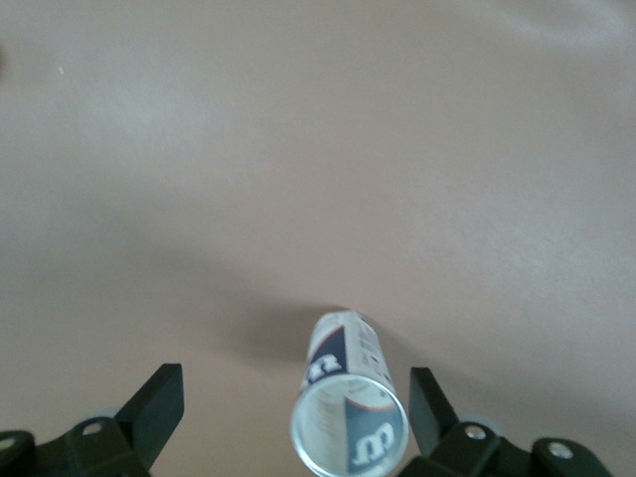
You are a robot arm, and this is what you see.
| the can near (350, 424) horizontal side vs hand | Right. |
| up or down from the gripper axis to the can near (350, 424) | Down. |
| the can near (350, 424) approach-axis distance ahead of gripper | 12 centimetres. |
